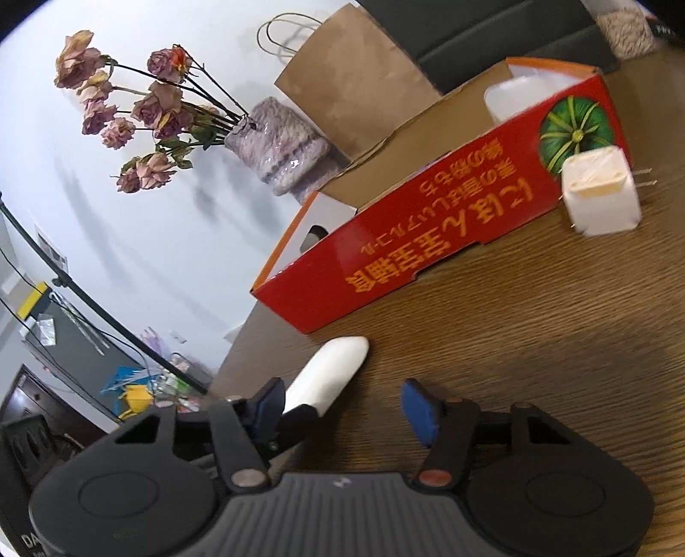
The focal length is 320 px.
Query: Which is nearer in depth, pixel (246, 277) or the box at (428, 240)?
Result: The box at (428, 240).
Query: Which of pixel (325, 58) and pixel (531, 306) is the camera farther from?
Result: Pixel (325, 58).
Query: If you measured straight from pixel (233, 63) to the box at (428, 240) with a ruler, what would you get (centimetres)?
Result: Roughly 55.9 cm.
Query: In terms of depth, which comes first from the camera: pixel (233, 63) or pixel (433, 244)?
Result: Pixel (433, 244).
Query: What is the direct line distance between pixel (433, 244) and pixel (469, 204) (centimetres)?
Result: Roughly 4.0 cm.
Query: How far away does pixel (469, 204) sit from the point where this was shot (centimetres)?
Result: Roughly 18.5 cm.
Query: What distance separates pixel (448, 163) from the camera (centimetres)?
Result: Roughly 16.9 cm.
